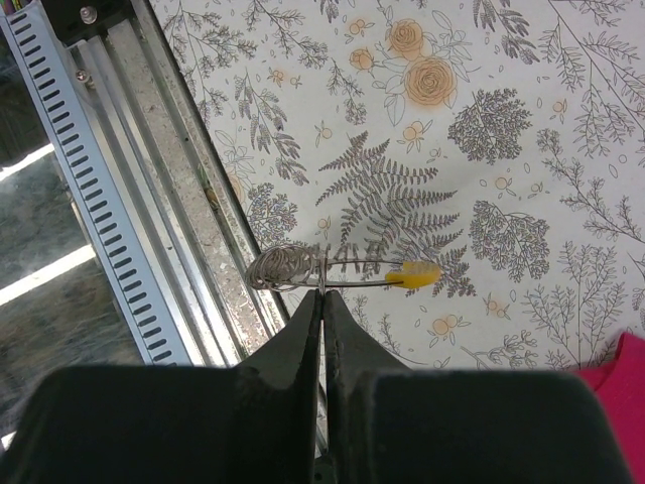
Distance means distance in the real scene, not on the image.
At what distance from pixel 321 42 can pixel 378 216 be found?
14.9 cm

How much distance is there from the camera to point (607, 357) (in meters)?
0.298

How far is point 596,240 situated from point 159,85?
37.7 cm

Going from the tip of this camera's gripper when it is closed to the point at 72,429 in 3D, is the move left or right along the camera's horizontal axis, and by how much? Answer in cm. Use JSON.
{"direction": "left", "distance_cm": 2.0}

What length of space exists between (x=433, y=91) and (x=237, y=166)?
0.559 feet

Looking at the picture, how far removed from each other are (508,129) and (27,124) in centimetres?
41.3

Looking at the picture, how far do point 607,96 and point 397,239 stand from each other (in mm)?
192

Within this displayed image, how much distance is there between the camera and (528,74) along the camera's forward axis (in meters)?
0.303

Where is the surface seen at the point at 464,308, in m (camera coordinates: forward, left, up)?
(0.310, -0.109, -0.048)

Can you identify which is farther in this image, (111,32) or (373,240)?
(111,32)

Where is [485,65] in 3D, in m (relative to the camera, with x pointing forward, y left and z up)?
(0.307, -0.125, 0.142)

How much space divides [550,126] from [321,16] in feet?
0.662

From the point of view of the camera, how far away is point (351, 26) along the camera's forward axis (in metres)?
0.318

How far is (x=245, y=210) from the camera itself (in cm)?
32.9

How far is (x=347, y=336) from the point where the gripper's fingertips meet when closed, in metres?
0.054

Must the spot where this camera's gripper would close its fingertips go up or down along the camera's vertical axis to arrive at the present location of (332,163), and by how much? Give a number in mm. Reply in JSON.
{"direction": "up", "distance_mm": 86}

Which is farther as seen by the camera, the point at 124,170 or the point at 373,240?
the point at 124,170

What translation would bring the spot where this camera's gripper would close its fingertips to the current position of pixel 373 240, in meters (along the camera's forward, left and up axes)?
(0.168, -0.039, 0.023)

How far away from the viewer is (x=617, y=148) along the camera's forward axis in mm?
296

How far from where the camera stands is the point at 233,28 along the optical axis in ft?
1.080

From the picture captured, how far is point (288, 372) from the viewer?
2.88 inches

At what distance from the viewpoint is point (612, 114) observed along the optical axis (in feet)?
0.972

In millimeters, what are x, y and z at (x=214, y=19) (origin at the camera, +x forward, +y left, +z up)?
(331, 95, 192)

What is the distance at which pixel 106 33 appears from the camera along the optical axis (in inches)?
13.53

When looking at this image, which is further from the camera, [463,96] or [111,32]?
[111,32]
